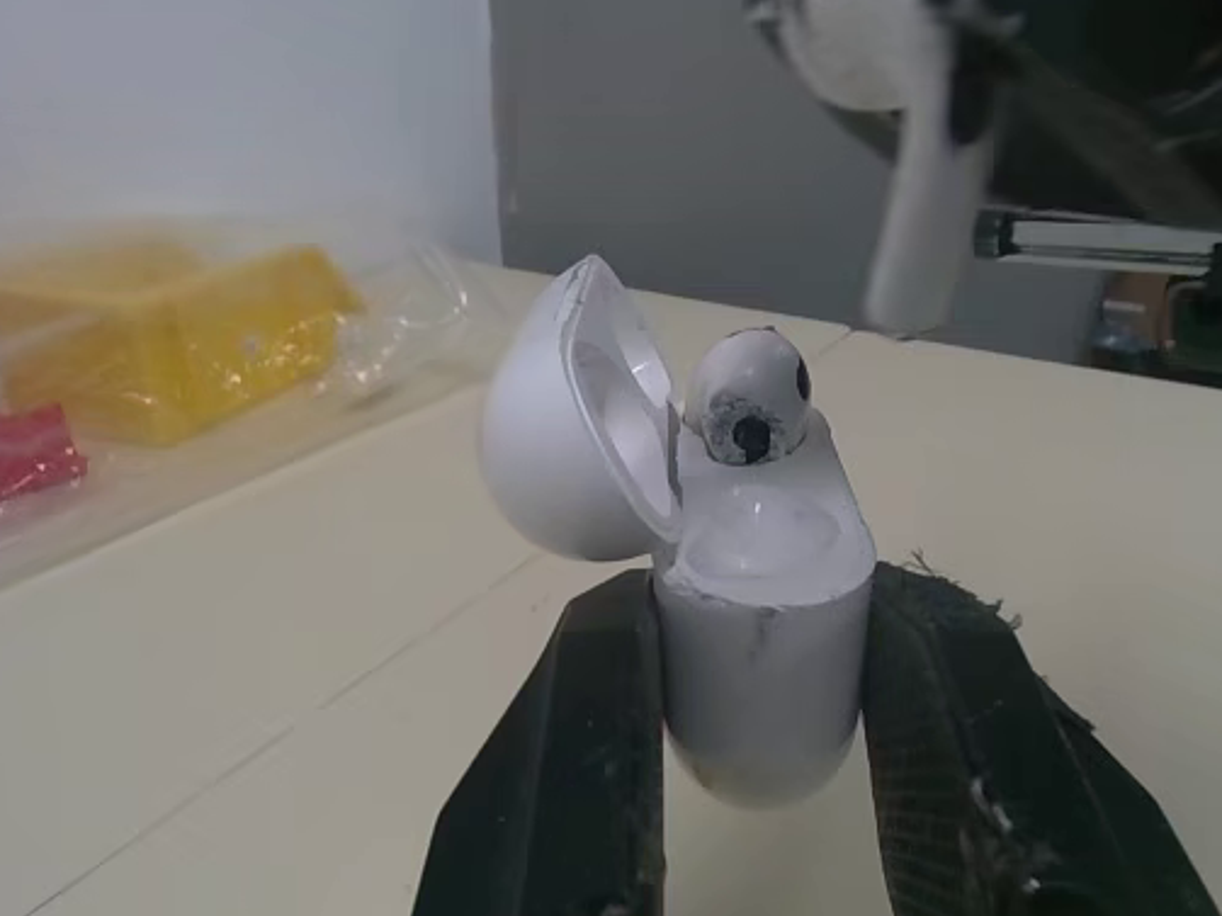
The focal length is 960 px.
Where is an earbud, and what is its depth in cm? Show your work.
Position in the image: (749, 387)
Edges: (748, 331), (748, 465)
Size in pixels = 465 - 331 = 134 px
Actual size ≈ 1.3 cm
Depth = focal length * actual size / size in pixels = 960 * 1.3 / 134 = 9.3 cm
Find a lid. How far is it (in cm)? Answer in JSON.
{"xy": [576, 411], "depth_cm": 7.9}
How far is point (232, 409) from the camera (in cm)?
48.3
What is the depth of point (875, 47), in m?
0.07
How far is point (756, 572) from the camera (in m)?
0.08
